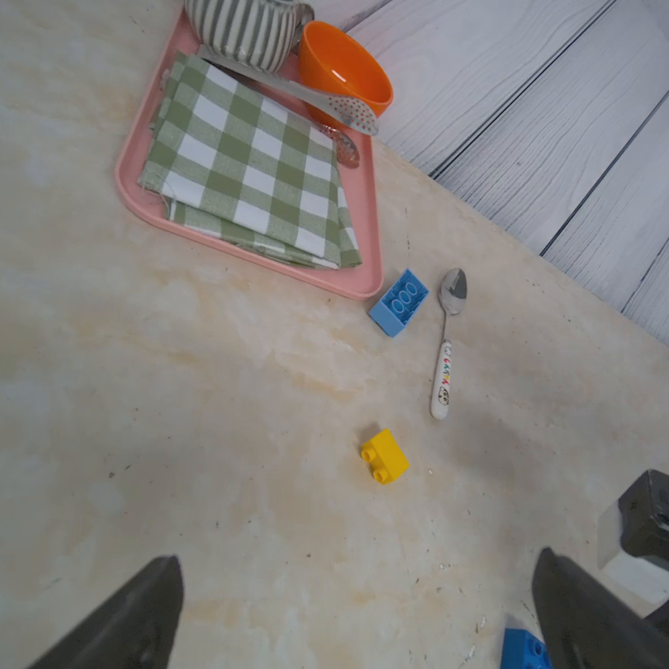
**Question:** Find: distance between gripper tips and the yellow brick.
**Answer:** About 176 mm

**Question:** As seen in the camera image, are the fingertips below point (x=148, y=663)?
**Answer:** No

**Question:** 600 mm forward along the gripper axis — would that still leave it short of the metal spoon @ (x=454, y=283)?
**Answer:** No

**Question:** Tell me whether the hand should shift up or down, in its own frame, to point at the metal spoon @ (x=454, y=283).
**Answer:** Down

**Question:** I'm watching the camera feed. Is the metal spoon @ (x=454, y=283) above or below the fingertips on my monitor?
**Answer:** Above

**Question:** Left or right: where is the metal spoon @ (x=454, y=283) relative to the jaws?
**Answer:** Right

